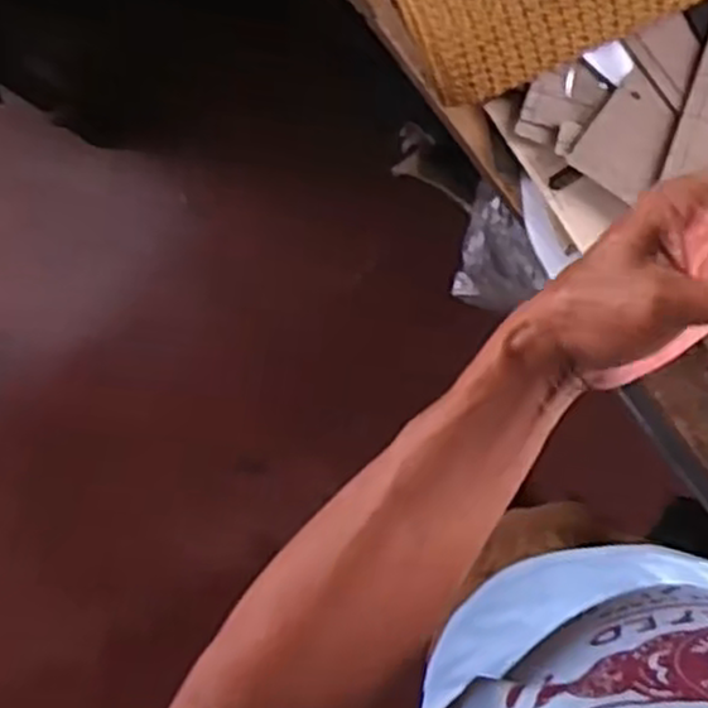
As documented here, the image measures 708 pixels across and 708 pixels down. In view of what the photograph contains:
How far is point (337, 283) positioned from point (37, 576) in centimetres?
81.0

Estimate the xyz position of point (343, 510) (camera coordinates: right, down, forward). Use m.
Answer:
(-0.003, 0.069, 0.417)

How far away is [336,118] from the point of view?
1.757 meters

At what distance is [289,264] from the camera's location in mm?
1860

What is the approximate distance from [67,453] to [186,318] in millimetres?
350

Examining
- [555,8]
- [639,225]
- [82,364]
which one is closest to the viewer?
[639,225]

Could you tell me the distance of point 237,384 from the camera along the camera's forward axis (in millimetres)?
1925

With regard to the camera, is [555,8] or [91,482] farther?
[91,482]

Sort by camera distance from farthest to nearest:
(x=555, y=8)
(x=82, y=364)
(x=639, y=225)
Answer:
(x=82, y=364) > (x=555, y=8) > (x=639, y=225)

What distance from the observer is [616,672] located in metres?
0.368

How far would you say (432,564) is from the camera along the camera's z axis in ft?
1.349

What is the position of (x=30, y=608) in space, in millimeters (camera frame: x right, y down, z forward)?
(-614, 490, 1922)

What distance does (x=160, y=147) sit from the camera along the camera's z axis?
1.661m

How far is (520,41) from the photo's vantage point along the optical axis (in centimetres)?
56.8

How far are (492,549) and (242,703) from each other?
0.372m

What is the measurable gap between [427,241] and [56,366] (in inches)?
29.53

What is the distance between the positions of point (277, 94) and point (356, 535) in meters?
1.421

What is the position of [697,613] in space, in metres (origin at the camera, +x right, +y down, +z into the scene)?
(0.150, 0.113, 0.393)

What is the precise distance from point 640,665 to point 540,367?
0.128m

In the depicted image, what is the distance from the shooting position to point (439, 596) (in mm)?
413

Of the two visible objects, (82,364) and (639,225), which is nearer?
(639,225)

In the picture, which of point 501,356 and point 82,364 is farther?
point 82,364

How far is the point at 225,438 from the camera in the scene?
1.969 m
